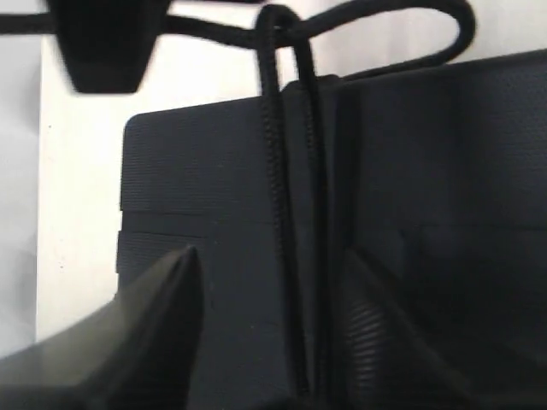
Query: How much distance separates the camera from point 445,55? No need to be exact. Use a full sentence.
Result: Looking through the camera, point 445,55 is about 214mm away.
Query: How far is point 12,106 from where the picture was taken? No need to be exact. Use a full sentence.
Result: The distance between the lens and point 12,106 is 426mm.
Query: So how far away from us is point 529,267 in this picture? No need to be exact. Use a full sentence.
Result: Point 529,267 is at a depth of 141mm.
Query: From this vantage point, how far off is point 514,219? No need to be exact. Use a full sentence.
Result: From the viewpoint of this photo, point 514,219 is 144mm away.
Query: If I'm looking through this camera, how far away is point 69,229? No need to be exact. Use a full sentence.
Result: Looking through the camera, point 69,229 is about 396mm away.
